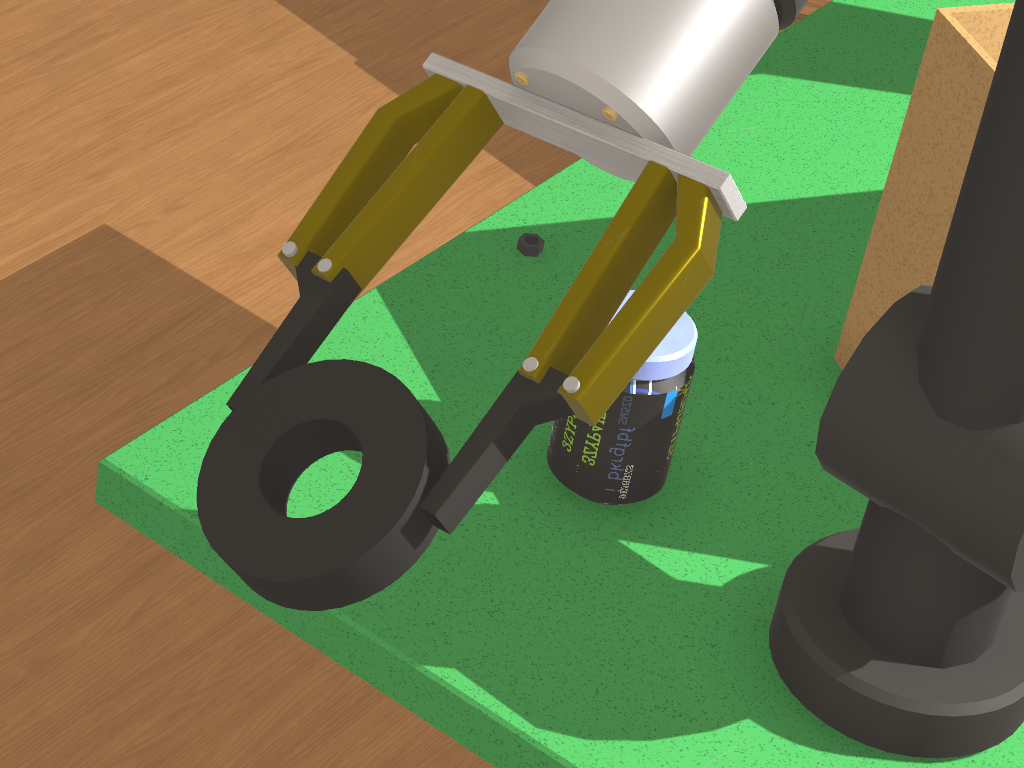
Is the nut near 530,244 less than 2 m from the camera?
Yep.
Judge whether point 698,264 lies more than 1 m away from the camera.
Nope.
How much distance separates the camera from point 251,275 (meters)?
2.91 m.
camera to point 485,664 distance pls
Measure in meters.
1.28 m.
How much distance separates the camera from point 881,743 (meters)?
1.27 m.
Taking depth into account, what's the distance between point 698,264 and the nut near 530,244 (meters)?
0.75 m.
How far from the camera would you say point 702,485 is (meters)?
1.41 m.
